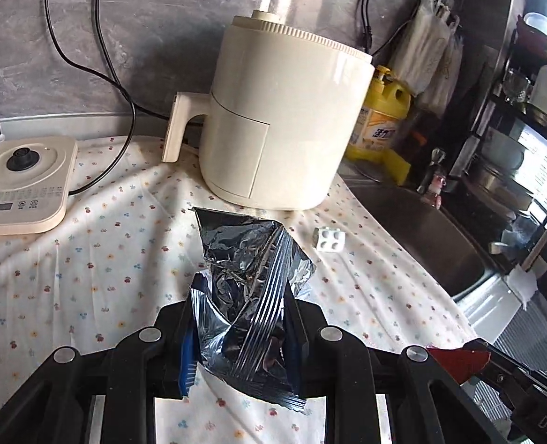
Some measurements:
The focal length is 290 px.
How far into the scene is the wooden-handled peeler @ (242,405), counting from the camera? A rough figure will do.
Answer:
Not in this picture.
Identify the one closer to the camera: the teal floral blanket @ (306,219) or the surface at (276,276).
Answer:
Not visible.
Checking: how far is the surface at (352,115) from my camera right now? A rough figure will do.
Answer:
15 inches.
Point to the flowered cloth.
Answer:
(51,293)
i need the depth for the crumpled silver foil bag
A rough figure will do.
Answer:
4 inches.
